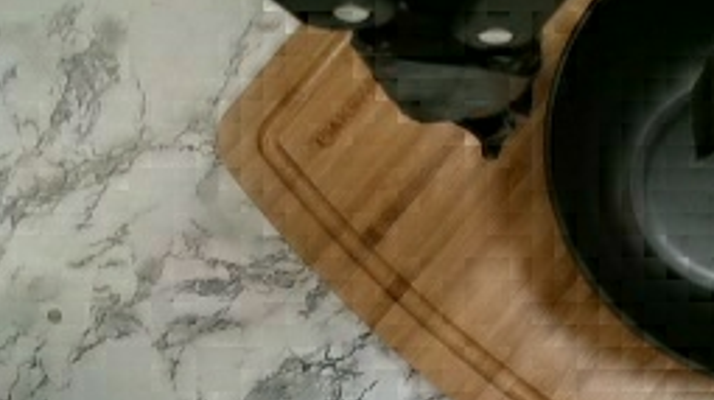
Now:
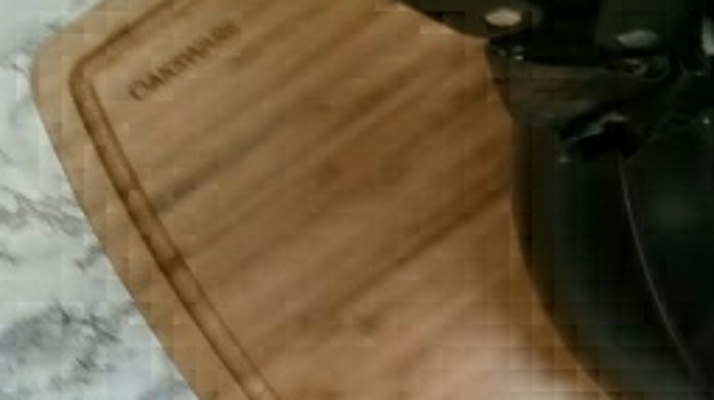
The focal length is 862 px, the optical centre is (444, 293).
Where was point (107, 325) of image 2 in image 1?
[345, 362]
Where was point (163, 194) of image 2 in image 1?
[373, 226]
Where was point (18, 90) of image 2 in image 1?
[199, 167]
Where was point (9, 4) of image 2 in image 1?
[169, 88]
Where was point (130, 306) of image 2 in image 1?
[362, 339]
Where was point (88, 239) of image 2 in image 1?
[306, 287]
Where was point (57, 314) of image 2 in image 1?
[295, 364]
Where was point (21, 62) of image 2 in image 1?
[194, 141]
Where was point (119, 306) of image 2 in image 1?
[350, 342]
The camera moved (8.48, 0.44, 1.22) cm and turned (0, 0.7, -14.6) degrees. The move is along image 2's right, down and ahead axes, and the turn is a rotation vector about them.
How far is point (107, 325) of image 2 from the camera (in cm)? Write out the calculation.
In image 1: (345, 362)
Lens distortion: small
Without the rotation = (345, 362) rotated by (0, -0.7, 14.6) degrees = (320, 334)
Disparity in x = 320 - 107 = 213 px
Pixels from centre = 320 - 444 = -124 px
Depth = (focal length * move right - pixels from centre * move ahead) / disparity = (862 * 8.48 - (-124) * 1.22) / 213 = (7309.76 - (-151.28)) / 213 = 7461.04 / 213 = 35.0 cm
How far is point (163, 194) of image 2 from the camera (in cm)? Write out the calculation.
In image 1: (373, 226)
Lens distortion: small
Without the rotation = (373, 226) rotated by (0, -0.7, 14.6) degrees = (382, 209)
Disparity in x = 382 - 163 = 219 px
Pixels from centre = 382 - 444 = -62 px
Depth = (focal length * move right - pixels from centre * move ahead) / disparity = (862 * 8.48 - (-62) * 1.22) / 219 = (7309.76 - (-75.64)) / 219 = 7385.4 / 219 = 33.7 cm
